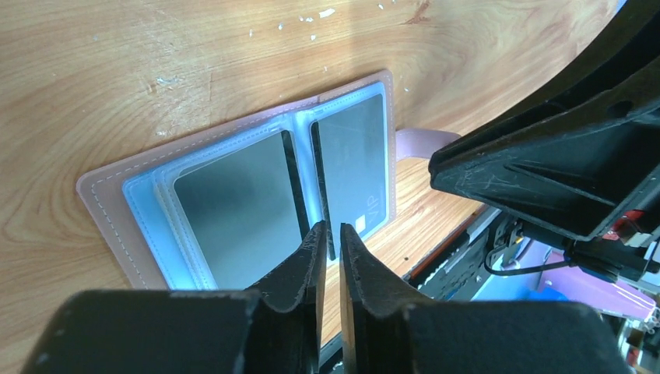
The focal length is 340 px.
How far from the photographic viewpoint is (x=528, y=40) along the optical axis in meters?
0.317

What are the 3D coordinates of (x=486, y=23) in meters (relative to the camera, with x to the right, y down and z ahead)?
(0.116, -0.128, 0.256)

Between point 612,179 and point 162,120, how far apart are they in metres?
0.189

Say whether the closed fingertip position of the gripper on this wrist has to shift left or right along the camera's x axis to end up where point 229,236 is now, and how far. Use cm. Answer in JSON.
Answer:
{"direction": "left", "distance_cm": 4.4}

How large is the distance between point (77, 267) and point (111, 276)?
0.040 feet

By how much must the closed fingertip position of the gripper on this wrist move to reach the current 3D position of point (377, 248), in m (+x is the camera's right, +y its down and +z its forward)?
(0.032, 0.026, 0.100)

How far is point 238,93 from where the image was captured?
0.451ft

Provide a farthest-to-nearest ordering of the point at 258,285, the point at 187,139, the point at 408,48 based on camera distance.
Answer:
the point at 408,48, the point at 187,139, the point at 258,285

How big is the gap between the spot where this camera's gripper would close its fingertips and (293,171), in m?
0.033

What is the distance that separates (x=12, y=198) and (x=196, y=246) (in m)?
0.057

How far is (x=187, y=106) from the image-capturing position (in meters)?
0.125

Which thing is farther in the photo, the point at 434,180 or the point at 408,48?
the point at 408,48

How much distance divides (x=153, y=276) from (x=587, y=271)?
47.0cm

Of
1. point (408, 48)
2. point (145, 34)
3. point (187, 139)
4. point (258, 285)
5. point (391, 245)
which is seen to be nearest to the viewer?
point (258, 285)

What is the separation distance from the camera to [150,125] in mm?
119

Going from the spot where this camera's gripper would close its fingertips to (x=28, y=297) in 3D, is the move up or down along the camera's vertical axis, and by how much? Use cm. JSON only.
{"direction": "down", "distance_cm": 1.8}

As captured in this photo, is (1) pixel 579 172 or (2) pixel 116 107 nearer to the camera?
(2) pixel 116 107

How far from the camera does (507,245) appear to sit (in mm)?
439

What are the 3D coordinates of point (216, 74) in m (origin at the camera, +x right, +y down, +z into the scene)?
(-0.046, -0.045, 0.129)

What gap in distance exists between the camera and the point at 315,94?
6.51 inches

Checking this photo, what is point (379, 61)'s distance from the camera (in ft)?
0.617

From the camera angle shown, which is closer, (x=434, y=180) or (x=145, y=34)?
(x=145, y=34)

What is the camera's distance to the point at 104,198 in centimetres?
11.4

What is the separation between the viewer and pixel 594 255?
0.391 m

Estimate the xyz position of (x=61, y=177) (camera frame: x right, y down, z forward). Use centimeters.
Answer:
(-8.7, -0.4, 10.6)

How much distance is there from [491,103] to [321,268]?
273 mm

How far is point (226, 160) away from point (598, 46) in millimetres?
174
